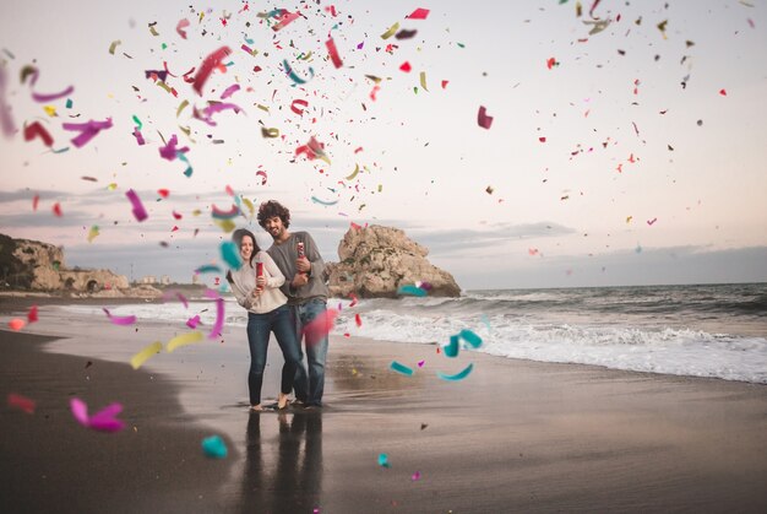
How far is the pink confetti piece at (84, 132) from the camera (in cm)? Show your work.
Endpoints: (62, 127), (112, 121)
Physical span ~ 30.6 cm
Span in the image = sqrt((112 - 62)**2 + (127 - 121)**2) = 50 px
Focal length ~ 630 px
Distance = focal length * physical span / span in the image = 630 * 30.6 / 50 = 385.6 cm
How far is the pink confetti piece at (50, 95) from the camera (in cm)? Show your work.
Endpoints: (32, 97), (73, 90)
Physical span ~ 23.6 cm
Span in the image = sqrt((73 - 32)**2 + (97 - 90)**2) = 42 px
Distance = focal length * physical span / span in the image = 630 * 23.6 / 42 = 354.0 cm
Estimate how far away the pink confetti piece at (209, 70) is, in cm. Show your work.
Endpoints: (226, 46), (194, 91)
Physical span ~ 41.7 cm
Span in the image = sqrt((226 - 194)**2 + (91 - 46)**2) = 55 px
Distance = focal length * physical span / span in the image = 630 * 41.7 / 55 = 477.7 cm
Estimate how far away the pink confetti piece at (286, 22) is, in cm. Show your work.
Endpoints: (273, 30), (297, 12)
Physical span ~ 27.4 cm
Span in the image = sqrt((297 - 273)**2 + (30 - 12)**2) = 30 px
Distance = focal length * physical span / span in the image = 630 * 27.4 / 30 = 575.4 cm
